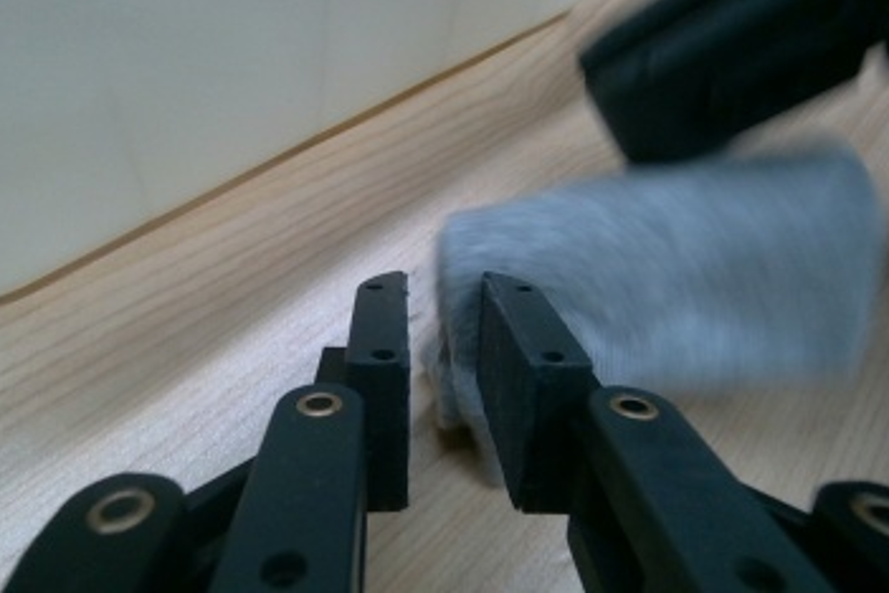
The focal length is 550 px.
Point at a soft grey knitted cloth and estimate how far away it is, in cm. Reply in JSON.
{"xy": [700, 264], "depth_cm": 11.2}
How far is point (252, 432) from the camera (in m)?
0.114
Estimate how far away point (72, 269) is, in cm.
13.4
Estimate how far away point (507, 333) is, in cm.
8.2
